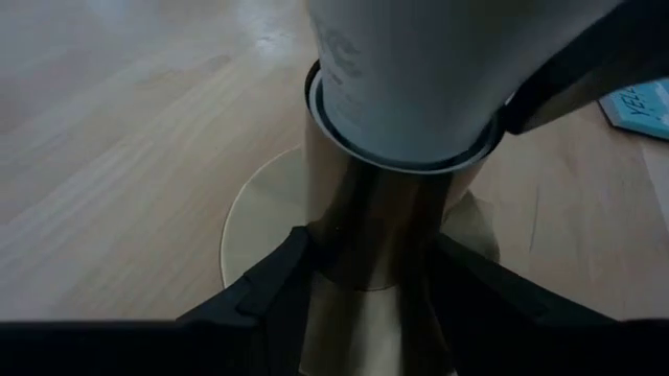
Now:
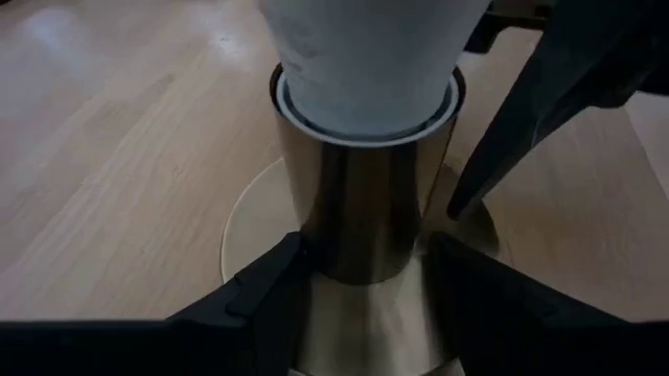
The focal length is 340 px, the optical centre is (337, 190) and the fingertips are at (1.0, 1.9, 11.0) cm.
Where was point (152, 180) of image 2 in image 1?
[192, 150]
